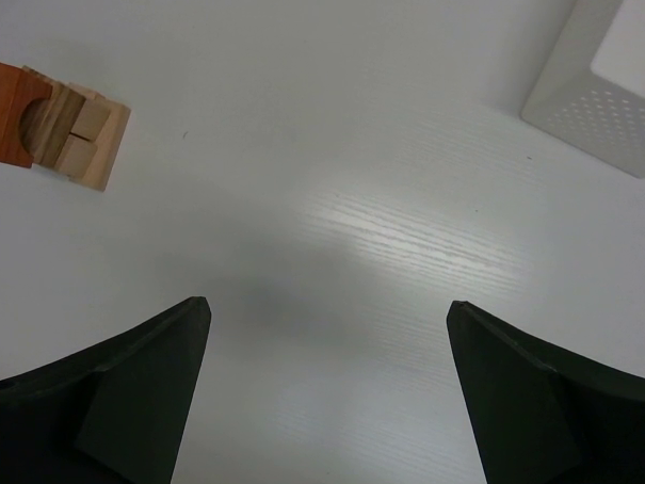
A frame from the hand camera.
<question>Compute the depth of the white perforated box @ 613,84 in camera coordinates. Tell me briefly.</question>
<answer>Roughly 25.1 cm.</answer>
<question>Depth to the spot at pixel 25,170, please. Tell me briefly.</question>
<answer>36.6 cm, roughly.</answer>
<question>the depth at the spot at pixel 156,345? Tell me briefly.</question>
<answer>Depth: 10.5 cm.</answer>
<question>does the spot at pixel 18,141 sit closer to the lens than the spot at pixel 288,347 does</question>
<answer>Yes</answer>
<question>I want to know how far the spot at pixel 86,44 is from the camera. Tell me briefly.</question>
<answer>Maybe 36.4 cm.</answer>
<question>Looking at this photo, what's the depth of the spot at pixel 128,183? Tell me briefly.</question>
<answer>36.3 cm or so.</answer>
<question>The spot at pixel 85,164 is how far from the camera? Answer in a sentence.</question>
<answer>I'd estimate 34.4 cm.</answer>
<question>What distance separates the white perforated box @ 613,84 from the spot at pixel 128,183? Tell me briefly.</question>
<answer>About 36.5 cm, straight-line.</answer>
